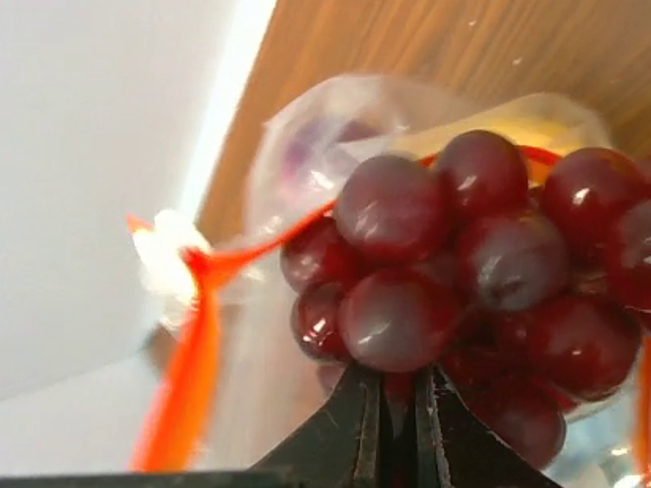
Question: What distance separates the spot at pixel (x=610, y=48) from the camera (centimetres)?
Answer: 30.8

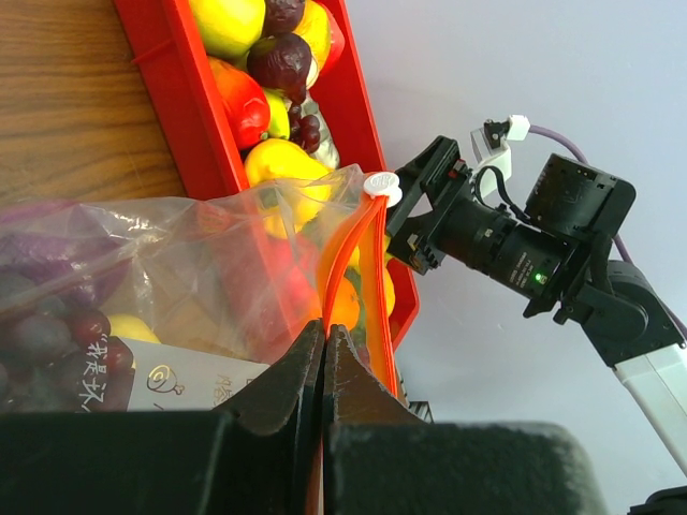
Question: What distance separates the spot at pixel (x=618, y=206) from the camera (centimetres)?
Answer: 32.1

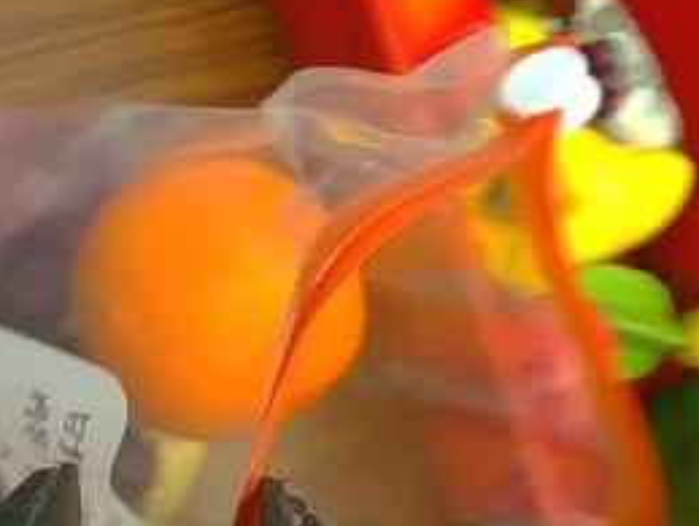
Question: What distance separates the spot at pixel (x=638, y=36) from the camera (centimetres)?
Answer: 58.6

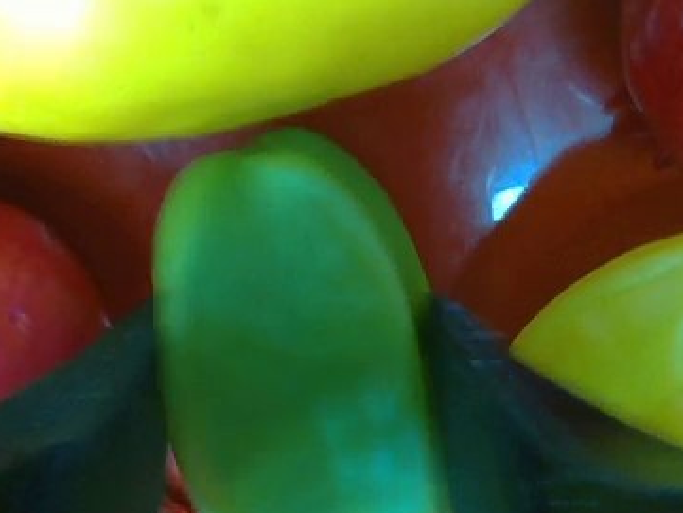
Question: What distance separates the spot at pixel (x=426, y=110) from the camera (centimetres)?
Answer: 15.8

